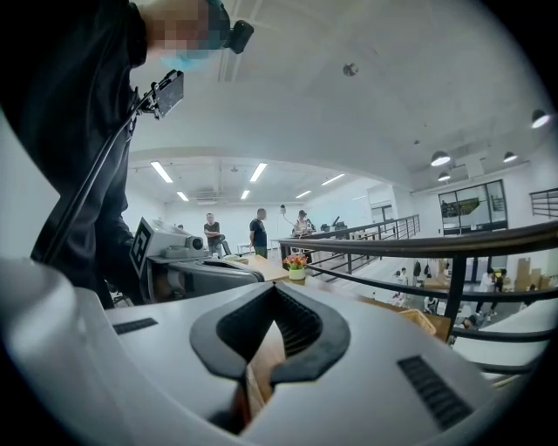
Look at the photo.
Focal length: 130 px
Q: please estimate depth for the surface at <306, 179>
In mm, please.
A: Depth: 5710 millimetres.
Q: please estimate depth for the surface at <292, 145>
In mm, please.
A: Depth: 1774 millimetres.
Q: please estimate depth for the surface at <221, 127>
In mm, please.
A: Depth: 1387 millimetres.
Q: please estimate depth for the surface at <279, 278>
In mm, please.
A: Depth: 1052 millimetres.
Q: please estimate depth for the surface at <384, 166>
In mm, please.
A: Depth: 2917 millimetres.
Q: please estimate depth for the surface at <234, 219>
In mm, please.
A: Depth: 6114 millimetres.
